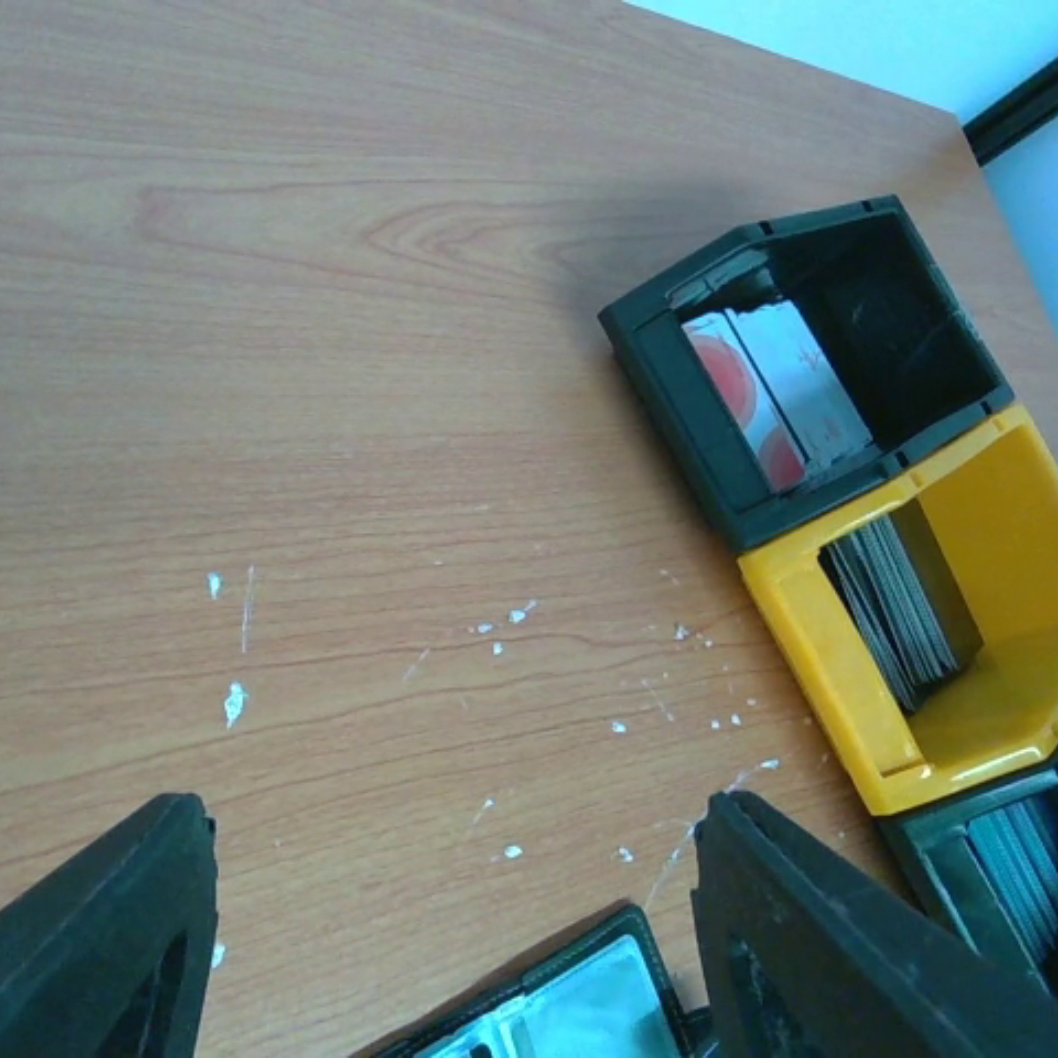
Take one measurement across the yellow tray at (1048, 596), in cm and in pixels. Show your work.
Real size ≈ 12.5 cm
Edge pixels: (880, 486), (1033, 762)
Size in the image = √((1033 − 880)² + (762 − 486)²) = 316 px
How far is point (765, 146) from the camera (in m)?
0.55
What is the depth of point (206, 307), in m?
0.31
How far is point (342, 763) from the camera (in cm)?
27.8
